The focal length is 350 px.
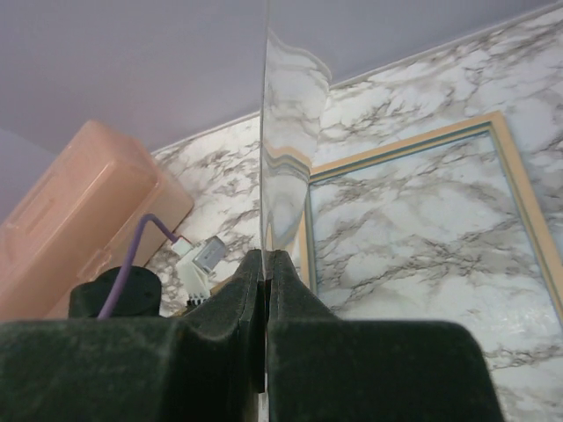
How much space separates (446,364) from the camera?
0.031 meters

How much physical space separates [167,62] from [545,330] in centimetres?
73.1

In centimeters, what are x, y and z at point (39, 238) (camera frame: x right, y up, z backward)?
(-44.2, -4.7, -61.6)

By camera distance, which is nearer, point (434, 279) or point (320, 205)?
point (434, 279)

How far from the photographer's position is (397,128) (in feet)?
1.949

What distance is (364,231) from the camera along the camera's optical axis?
0.551 metres

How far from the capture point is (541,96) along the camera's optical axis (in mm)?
499

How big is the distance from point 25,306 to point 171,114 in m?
0.486

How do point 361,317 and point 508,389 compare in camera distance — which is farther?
point 361,317

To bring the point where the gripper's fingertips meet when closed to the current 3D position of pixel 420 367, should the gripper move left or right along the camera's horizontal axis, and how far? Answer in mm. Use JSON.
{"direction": "right", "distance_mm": 18}

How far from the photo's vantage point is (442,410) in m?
0.029

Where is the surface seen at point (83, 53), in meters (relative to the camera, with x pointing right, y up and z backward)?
(-0.377, 0.300, -0.642)

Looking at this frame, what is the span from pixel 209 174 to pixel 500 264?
579 mm

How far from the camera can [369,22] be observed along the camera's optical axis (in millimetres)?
585

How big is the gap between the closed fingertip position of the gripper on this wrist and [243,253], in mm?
508

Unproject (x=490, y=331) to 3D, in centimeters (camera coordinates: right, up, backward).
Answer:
(25.6, -14.7, -42.4)

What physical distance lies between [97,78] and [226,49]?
0.284m

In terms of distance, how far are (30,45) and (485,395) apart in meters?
0.830

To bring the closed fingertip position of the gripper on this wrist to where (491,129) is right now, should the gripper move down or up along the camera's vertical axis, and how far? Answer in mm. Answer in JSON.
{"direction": "up", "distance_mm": 144}

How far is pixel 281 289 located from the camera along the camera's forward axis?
9.7cm

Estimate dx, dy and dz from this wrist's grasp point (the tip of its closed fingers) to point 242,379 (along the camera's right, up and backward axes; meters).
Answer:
(-0.001, -0.007, 0.094)

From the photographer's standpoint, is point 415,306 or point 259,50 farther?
point 259,50

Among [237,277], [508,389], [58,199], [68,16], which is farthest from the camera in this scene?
[58,199]

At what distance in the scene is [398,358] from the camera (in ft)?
0.102

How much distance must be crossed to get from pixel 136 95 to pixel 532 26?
743 millimetres

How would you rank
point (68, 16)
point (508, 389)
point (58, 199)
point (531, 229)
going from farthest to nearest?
point (58, 199) → point (68, 16) → point (531, 229) → point (508, 389)

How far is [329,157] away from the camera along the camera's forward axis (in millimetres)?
638
